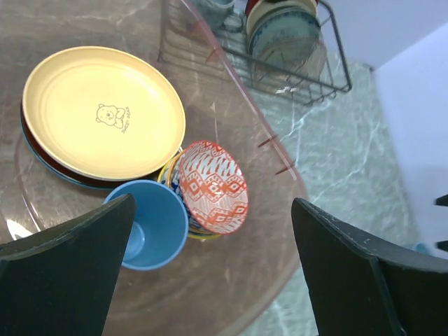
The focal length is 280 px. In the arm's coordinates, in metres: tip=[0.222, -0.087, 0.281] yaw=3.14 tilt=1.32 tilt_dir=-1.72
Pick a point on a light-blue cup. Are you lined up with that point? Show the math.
Light-blue cup: at (157, 237)
Spot straight below the gripper: (118, 250)
Error right in the picture ≈ 0.035 m
Error up in the picture ≈ 0.013 m
Picture right, in the arm's axes = (cos(yaw), sin(yaw)) = (cos(3.14), sin(3.14)) = (-1.000, 0.002)
Picture up, in the arm's axes = (-sin(yaw), cos(yaw)) = (-0.002, -1.000)
Move = error right × picture right + error up × picture up = 0.035 × (-1.000, 0.002) + 0.013 × (-0.002, -1.000) = (-0.035, -0.013) m
Target = tip + move = (0.222, -0.087) + (-0.035, -0.013) = (0.187, -0.100) m
Length of the move = √((-0.035)² + (-0.013)²) = 0.037 m
Lined up (within 0.02 m)? 0.037 ≥ 0.02, so no
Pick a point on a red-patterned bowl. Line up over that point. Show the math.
Red-patterned bowl: at (213, 187)
Spot straight below the gripper: (118, 250)
Error right in the picture ≈ 0.101 m
Error up in the picture ≈ 0.086 m
Picture right, in the arm's axes = (cos(yaw), sin(yaw)) = (cos(3.14), sin(3.14)) = (-1.000, 0.002)
Picture up, in the arm's axes = (-sin(yaw), cos(yaw)) = (-0.002, -1.000)
Move = error right × picture right + error up × picture up = 0.101 × (-1.000, 0.002) + 0.086 × (-0.002, -1.000) = (-0.101, -0.086) m
Target = tip + move = (0.222, -0.087) + (-0.101, -0.086) = (0.121, -0.173) m
Length of the move = √((-0.101)² + (-0.086)²) = 0.133 m
Lined up to begin with (within 0.02 m)? 0.133 ≥ 0.02, so no
